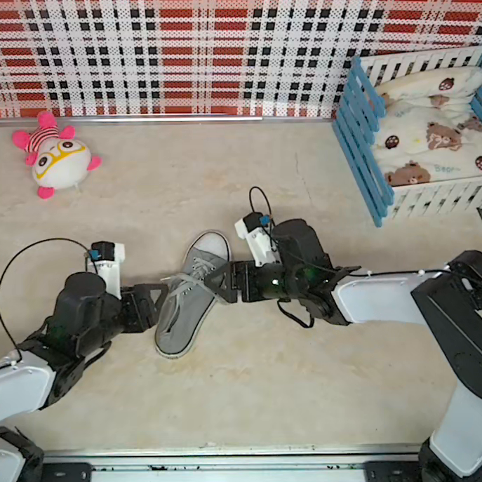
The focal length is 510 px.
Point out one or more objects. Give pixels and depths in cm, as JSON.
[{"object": "white pink plush toy", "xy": [57, 158], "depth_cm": 106.1}, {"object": "blue white slatted crate", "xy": [410, 203], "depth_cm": 102.1}, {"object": "white printed cloth bundle", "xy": [428, 129], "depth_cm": 106.3}]
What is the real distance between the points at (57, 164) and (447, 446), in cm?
81.1
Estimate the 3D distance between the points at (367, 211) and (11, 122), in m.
0.868
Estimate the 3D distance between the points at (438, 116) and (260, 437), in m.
0.745
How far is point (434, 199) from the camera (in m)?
1.022
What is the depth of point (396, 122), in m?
1.070
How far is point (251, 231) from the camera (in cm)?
87.3
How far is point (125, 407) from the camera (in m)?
0.830
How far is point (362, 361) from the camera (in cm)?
88.0
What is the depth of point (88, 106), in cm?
128.2
